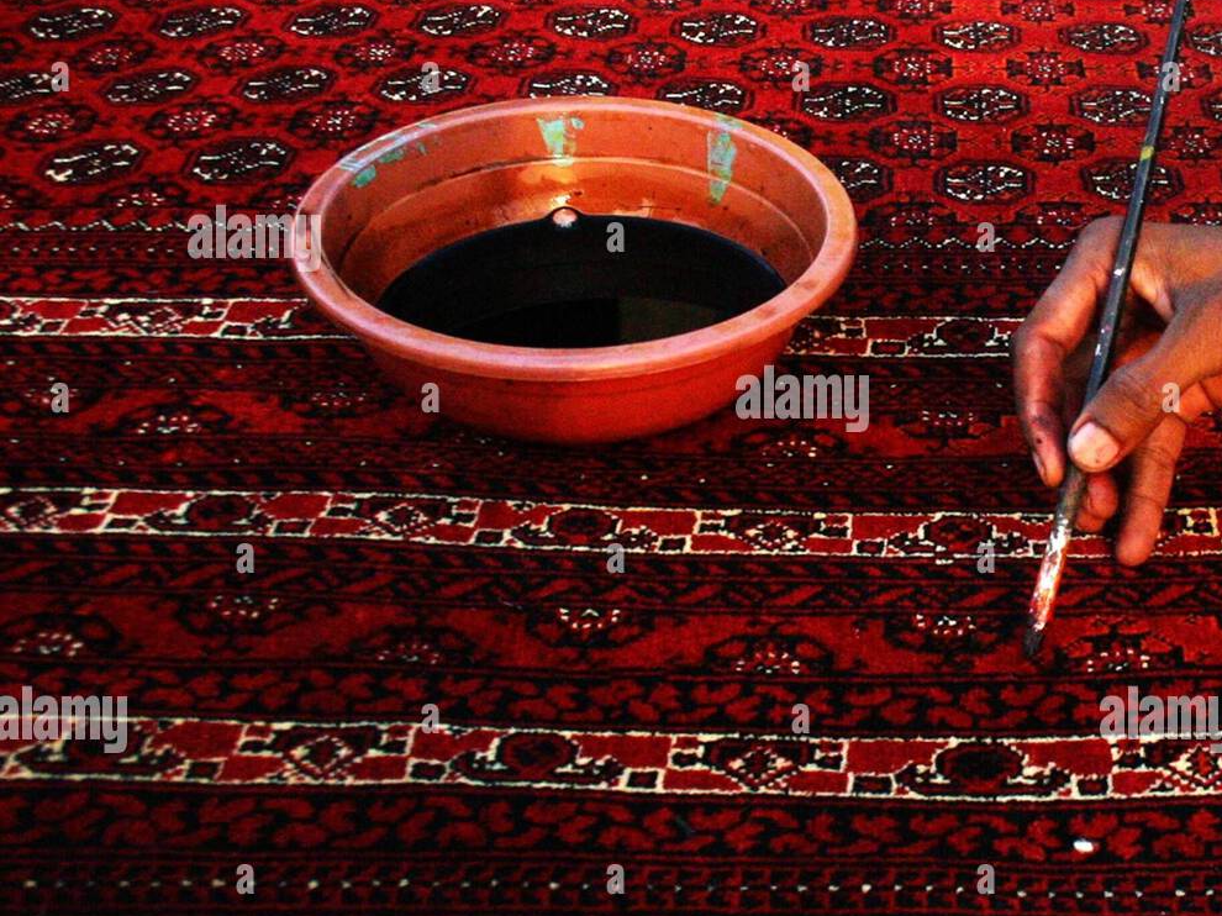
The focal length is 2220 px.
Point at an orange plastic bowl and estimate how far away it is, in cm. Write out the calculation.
Location: (586, 178)
Endpoints: (298, 259), (856, 246)
Size in the image = sqrt((856 - 298)^2 + (259 - 246)^2) = 558 px
Physical size ≈ 24.0 cm
Depth = focal length * physical size / size in the image = 2220 * 24.0 / 558 = 95.5 cm
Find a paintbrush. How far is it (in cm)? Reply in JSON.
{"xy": [1122, 273], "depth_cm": 77.1}
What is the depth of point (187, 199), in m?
1.076
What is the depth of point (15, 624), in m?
0.824
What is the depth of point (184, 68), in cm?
120.4
